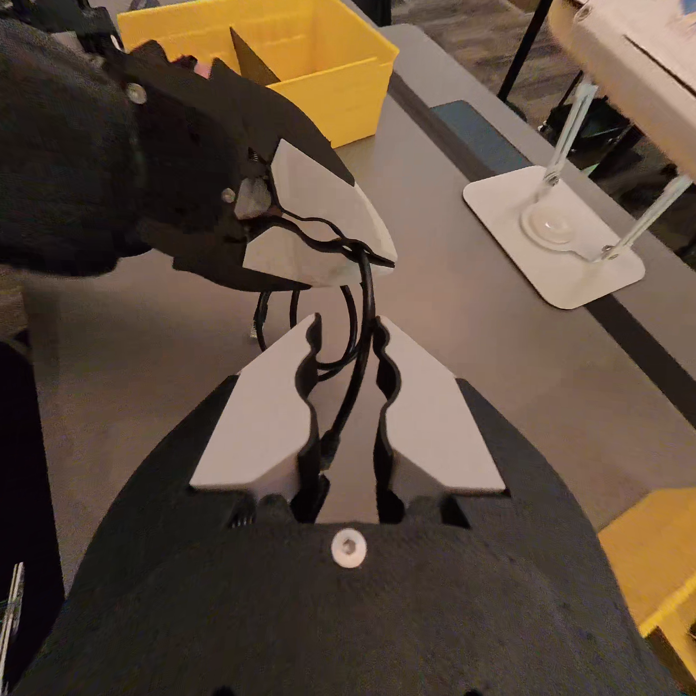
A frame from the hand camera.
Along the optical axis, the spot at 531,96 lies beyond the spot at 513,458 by 178.3 cm.
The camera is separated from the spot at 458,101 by 51.7 cm.
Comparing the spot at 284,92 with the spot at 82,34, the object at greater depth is the spot at 82,34.
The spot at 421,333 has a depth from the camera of 32.9 cm.
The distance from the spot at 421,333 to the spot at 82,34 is 84.1 cm.
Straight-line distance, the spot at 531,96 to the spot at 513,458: 266.1 cm.
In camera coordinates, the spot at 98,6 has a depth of 64.0 cm.
